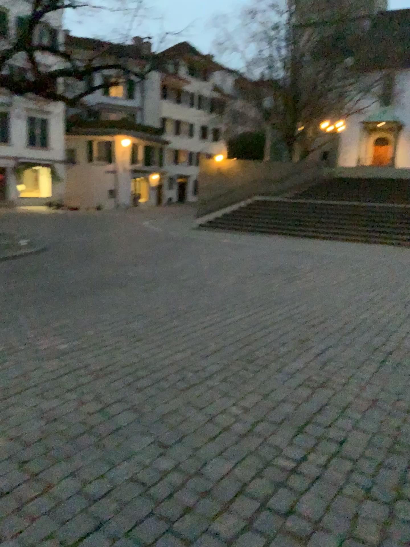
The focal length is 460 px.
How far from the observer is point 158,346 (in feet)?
13.7

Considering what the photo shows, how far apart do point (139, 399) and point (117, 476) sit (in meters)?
0.86

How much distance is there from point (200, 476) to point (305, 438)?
2.36 ft

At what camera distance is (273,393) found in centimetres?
322

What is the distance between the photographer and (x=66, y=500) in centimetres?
201

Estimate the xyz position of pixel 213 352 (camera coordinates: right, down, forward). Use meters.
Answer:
(0.08, 0.76, 4.06)

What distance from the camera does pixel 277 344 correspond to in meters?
4.36

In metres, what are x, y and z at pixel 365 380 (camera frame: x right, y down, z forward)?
(1.24, 0.87, 3.52)

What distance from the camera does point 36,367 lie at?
139 inches

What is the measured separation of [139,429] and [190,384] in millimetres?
745

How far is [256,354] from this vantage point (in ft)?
13.2

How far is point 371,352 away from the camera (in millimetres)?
4188

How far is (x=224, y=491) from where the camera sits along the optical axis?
211 centimetres

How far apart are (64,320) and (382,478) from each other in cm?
357

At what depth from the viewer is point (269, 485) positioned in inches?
85.4

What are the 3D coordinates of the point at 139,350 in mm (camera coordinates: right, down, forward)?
(-580, 735, 4047)

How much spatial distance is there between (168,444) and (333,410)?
1.15 metres

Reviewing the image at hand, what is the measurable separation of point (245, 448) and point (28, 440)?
3.90ft
